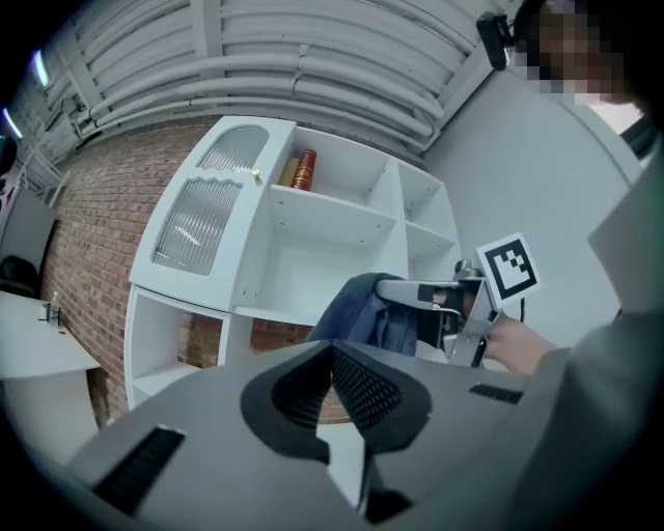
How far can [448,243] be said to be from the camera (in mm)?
532

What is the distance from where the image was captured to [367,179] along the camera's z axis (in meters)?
0.673

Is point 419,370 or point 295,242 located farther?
point 295,242

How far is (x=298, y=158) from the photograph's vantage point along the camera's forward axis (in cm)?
57.6

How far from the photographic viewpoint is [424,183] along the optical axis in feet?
2.040

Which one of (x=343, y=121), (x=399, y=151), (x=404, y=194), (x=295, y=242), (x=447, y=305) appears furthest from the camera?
(x=399, y=151)

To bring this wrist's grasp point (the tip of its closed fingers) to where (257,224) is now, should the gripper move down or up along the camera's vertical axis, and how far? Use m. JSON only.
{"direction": "up", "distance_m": 0.154}

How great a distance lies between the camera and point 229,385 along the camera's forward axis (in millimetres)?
51

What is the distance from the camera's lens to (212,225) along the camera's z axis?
308mm

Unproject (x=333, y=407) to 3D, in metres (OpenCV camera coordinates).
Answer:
(0.008, 0.608, 0.532)

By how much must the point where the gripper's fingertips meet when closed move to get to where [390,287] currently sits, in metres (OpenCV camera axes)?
(0.067, -0.024, 0.081)

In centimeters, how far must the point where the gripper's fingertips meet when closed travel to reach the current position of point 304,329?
54.3

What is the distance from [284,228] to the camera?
591 millimetres

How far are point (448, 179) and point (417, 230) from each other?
88.7 centimetres

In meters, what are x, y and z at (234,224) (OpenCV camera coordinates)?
(-0.216, -0.089, 0.314)

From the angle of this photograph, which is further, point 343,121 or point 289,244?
point 343,121

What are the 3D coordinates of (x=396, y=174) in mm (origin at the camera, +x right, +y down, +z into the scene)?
(248, -343, 526)

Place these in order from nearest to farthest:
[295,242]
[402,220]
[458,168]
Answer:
[402,220] → [295,242] → [458,168]

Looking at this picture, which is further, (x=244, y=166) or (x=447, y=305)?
(x=244, y=166)

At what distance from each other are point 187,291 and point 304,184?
463mm

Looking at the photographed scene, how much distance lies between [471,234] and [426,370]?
1076 mm

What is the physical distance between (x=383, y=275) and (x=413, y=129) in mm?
1253

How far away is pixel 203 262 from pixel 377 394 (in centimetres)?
37.9

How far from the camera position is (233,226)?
1.024 ft

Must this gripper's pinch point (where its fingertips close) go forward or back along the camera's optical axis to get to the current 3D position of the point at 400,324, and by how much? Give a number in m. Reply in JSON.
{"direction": "forward", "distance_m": 0.079}

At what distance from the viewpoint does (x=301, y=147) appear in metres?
0.543

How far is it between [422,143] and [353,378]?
1.507 meters
